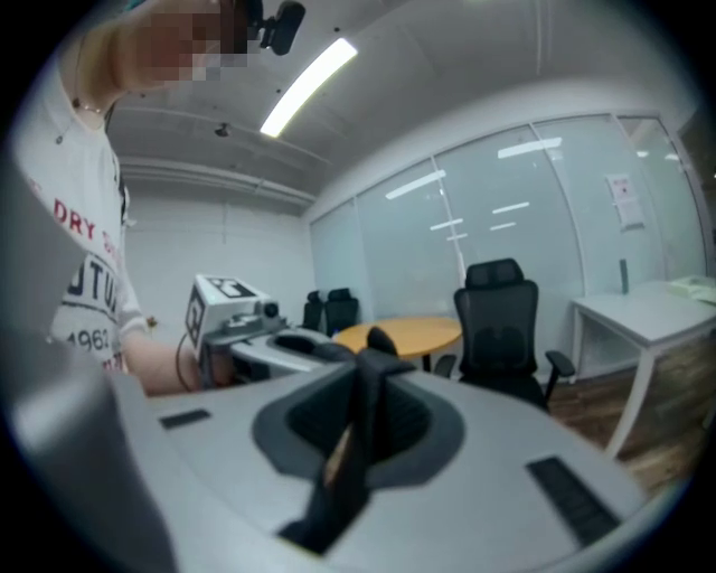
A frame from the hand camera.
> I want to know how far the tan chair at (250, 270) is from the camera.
not in this picture
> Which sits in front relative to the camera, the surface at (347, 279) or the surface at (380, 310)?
the surface at (380, 310)
